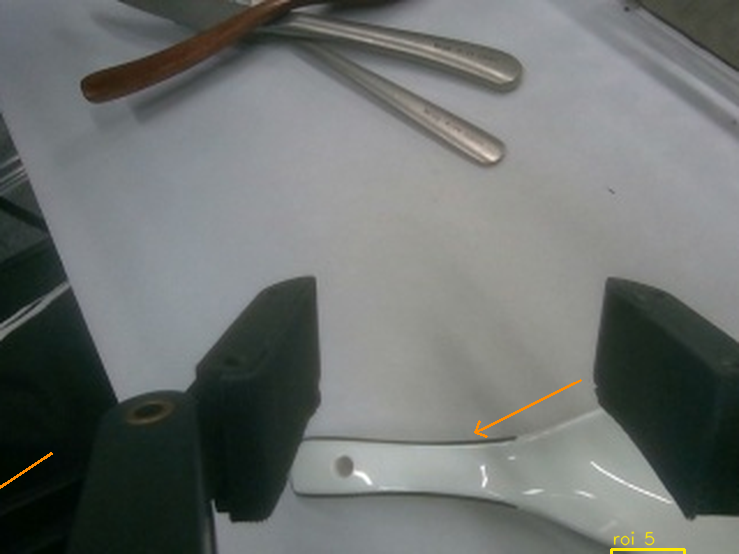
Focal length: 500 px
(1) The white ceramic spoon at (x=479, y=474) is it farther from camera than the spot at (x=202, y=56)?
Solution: No
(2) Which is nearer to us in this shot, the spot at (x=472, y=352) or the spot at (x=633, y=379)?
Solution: spot at (x=633, y=379)
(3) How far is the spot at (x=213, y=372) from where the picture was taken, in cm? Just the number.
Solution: 7.0
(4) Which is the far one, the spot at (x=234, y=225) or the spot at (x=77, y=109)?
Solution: spot at (x=77, y=109)
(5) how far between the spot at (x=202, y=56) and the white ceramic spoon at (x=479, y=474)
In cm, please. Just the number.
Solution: 21.0
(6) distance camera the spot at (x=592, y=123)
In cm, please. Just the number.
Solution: 19.1
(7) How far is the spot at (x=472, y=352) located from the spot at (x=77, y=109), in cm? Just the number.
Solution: 22.0
